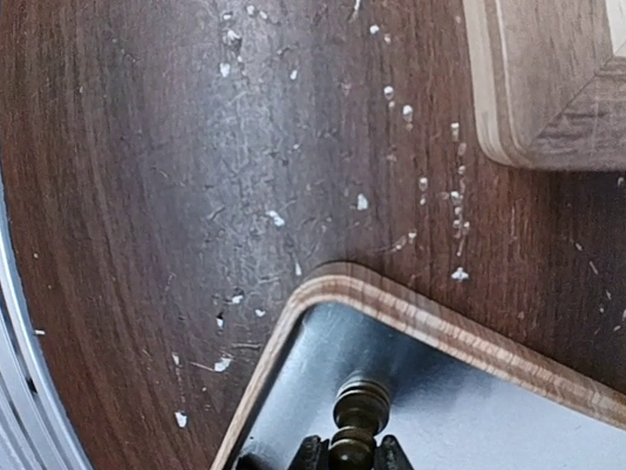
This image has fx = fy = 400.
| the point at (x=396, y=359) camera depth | 0.10 metres |
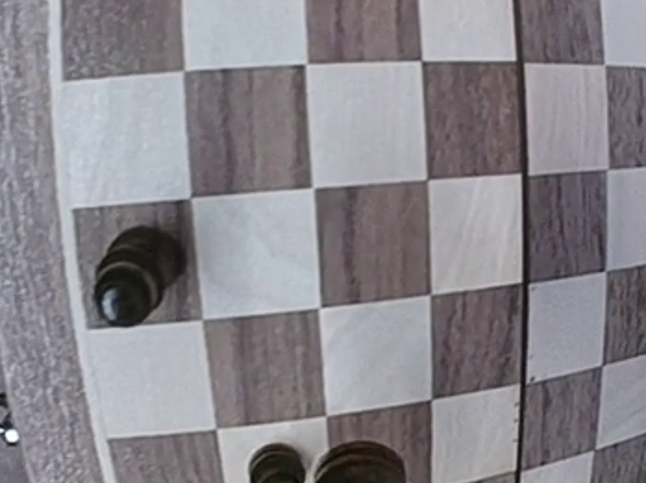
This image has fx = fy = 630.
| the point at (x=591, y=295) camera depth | 0.18 metres |
